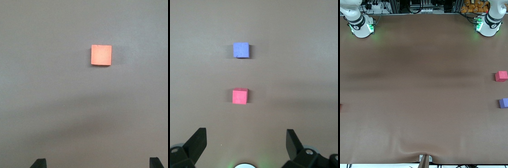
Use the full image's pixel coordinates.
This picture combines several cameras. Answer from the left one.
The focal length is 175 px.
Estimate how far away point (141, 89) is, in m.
0.620
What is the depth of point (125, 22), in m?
0.581
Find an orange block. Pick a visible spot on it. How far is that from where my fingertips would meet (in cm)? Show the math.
Where the fingertips would meet: pixel (98, 160), depth ≈ 16.4 cm
Orange block: pixel (101, 55), depth ≈ 55.0 cm
Forward = object depth - fingertip depth = 55.0 - 16.4 = 38.6 cm
Right of the fingertips ≈ -1.6 cm
Down from the fingertips ≈ -19.0 cm
Total distance = sqrt(forward^2 + right^2 + down^2) = sqrt(38.6^2 + (-1.6)^2 + (-19.0)^2) = 43.1 cm
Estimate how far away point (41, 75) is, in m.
0.604
